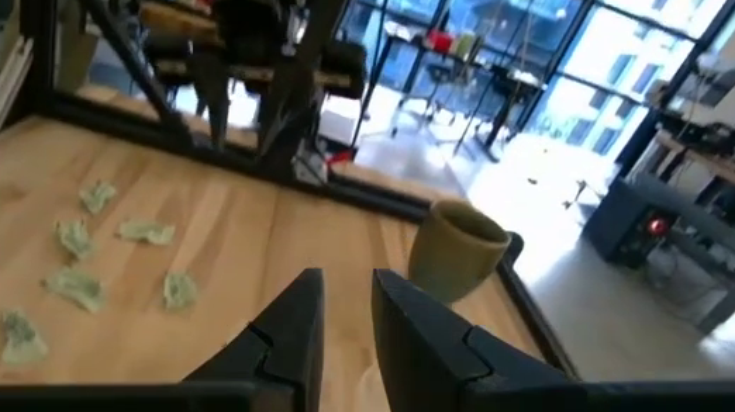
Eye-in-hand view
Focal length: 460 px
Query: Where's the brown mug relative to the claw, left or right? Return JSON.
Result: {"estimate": "right"}
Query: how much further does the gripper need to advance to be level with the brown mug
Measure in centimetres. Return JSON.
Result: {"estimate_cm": 36.8}
